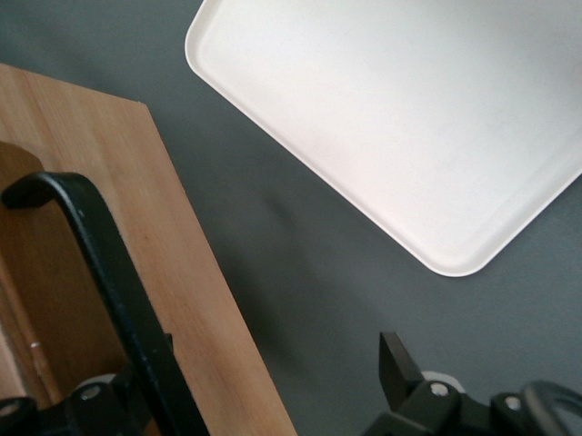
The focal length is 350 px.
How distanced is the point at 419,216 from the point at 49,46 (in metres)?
0.521

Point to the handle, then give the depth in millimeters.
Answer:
(100,272), 105 millimeters

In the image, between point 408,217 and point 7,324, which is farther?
point 408,217

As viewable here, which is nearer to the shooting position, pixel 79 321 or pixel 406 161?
pixel 79 321

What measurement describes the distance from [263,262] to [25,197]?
0.290m

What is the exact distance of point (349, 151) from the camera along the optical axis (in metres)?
0.349

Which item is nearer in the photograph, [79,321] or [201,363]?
[79,321]

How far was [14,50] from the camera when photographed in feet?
1.602

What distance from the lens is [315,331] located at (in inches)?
15.44

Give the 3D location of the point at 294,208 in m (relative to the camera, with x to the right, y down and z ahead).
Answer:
(-0.001, -0.011, 0.380)

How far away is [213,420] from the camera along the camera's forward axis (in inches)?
6.73

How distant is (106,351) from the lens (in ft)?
0.451

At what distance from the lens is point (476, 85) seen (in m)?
0.305

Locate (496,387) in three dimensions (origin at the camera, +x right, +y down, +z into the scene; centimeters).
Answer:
(19.4, 16.3, 33.5)

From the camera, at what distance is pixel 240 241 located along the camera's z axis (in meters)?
0.409

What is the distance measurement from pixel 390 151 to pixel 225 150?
18.2 cm

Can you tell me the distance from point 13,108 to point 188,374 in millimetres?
142

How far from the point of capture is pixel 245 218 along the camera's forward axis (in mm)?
402
